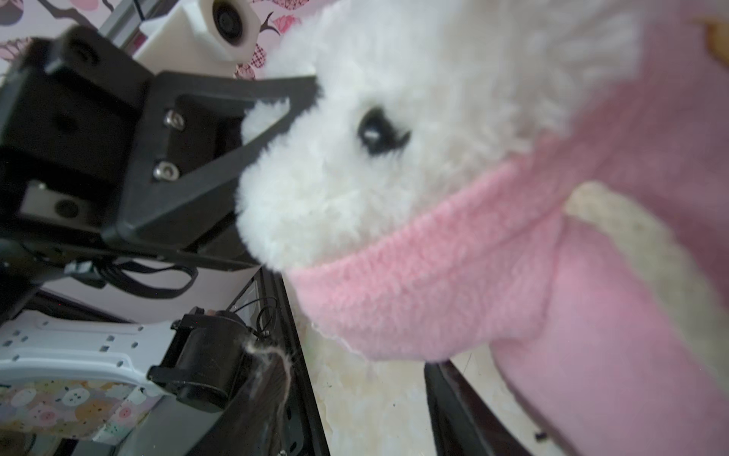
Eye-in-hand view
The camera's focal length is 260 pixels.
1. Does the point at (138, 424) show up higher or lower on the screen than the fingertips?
Lower.
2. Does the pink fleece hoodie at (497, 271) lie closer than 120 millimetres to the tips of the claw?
Yes.
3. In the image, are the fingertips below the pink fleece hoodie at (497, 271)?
Yes.
